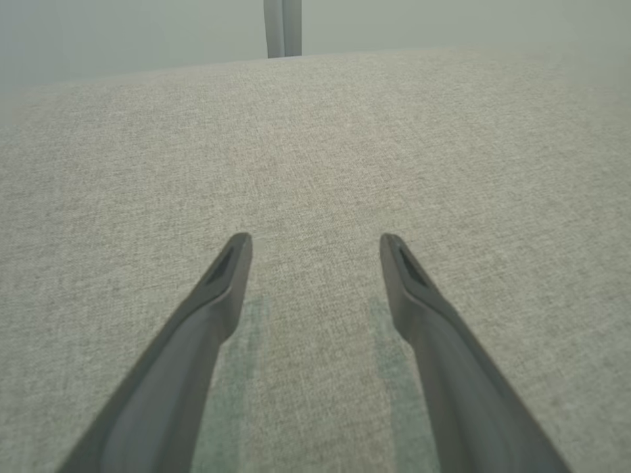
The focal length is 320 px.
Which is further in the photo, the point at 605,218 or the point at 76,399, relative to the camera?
the point at 605,218

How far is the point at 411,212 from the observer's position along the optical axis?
0.506 feet

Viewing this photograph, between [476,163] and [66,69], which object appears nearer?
[476,163]

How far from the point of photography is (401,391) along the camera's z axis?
0.348 feet

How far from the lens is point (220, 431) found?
97 mm

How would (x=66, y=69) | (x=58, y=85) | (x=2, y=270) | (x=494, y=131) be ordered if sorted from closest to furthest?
1. (x=2, y=270)
2. (x=494, y=131)
3. (x=58, y=85)
4. (x=66, y=69)

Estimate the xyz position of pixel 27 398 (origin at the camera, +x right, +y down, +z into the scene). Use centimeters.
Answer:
(-9.3, 5.3, 9.8)

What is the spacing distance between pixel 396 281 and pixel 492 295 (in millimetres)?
64

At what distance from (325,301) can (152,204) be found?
0.097 m

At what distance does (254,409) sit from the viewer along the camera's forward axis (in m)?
0.101

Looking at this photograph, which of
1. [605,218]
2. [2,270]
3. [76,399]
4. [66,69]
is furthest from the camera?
[66,69]

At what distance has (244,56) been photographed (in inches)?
22.54

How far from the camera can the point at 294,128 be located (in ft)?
0.657

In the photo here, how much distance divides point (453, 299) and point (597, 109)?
22.7 centimetres

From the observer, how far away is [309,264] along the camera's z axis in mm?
134

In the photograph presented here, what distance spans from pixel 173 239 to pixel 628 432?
0.180 m

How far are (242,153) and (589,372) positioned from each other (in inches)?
7.18

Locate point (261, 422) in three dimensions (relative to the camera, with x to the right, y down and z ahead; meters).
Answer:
(-0.017, 0.057, 0.099)

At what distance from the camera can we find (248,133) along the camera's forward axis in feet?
0.641

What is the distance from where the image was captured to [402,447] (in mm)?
97

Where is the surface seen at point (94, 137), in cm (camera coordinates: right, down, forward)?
(-13.8, -6.2, 19.1)

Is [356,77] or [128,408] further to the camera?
[356,77]

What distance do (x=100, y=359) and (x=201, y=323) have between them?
64 mm
